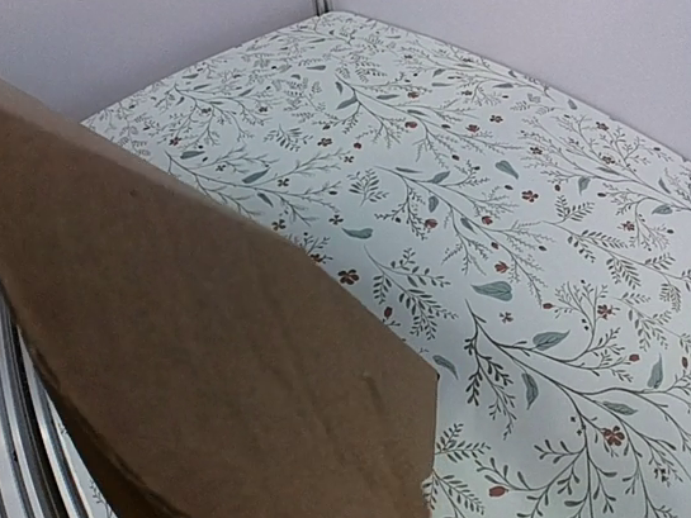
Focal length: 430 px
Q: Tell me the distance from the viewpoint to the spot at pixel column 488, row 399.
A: Roughly 0.279 metres from the viewpoint.
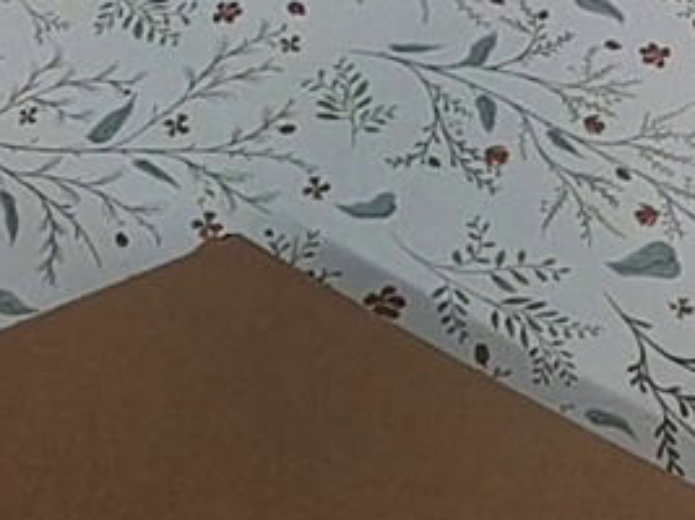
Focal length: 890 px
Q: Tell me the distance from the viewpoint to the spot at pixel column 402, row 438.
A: Roughly 0.305 metres from the viewpoint.
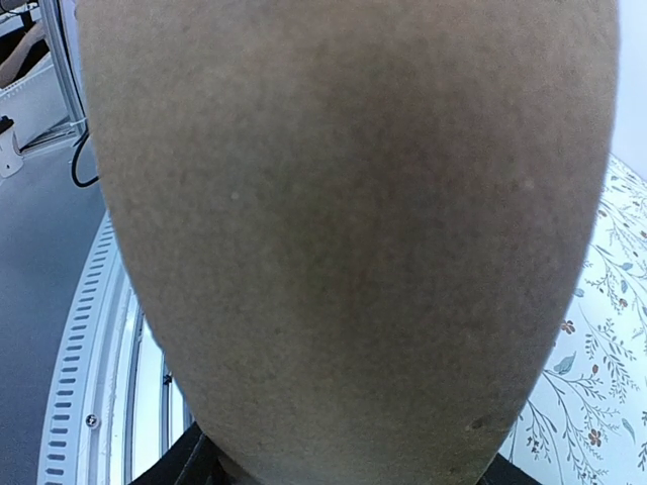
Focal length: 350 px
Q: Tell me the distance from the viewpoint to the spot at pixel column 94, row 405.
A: Roughly 0.200 metres from the viewpoint.
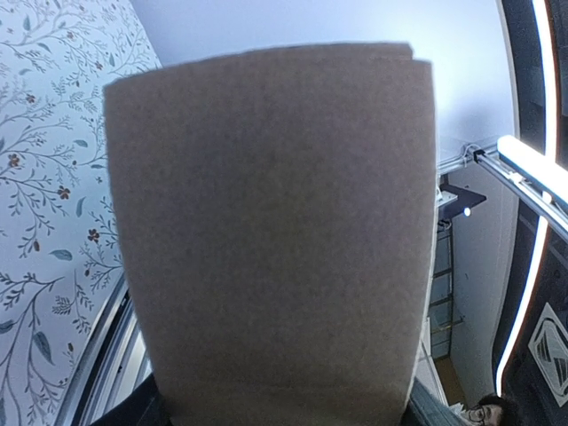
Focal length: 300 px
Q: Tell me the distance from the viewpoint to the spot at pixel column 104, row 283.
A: Roughly 0.304 metres from the viewpoint.
